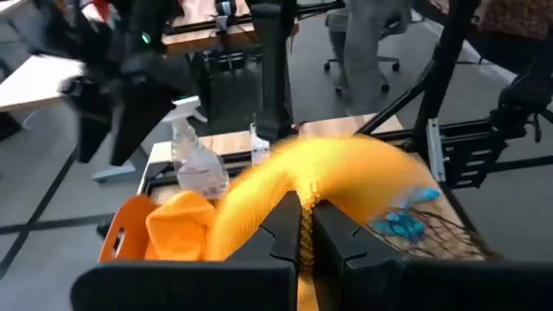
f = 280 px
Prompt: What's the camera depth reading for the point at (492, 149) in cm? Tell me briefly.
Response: 75.2 cm from the camera.

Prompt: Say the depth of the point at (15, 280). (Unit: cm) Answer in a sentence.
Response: It's about 154.7 cm away.

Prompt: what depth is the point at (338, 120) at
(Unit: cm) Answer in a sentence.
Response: It's roughly 86.6 cm from the lens.

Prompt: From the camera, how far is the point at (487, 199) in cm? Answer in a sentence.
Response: It's about 153.6 cm away.

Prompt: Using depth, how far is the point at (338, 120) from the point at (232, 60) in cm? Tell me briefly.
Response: Straight line: 195.5 cm.

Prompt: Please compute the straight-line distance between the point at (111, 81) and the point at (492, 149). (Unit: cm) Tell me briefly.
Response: Best guess: 88.9 cm.

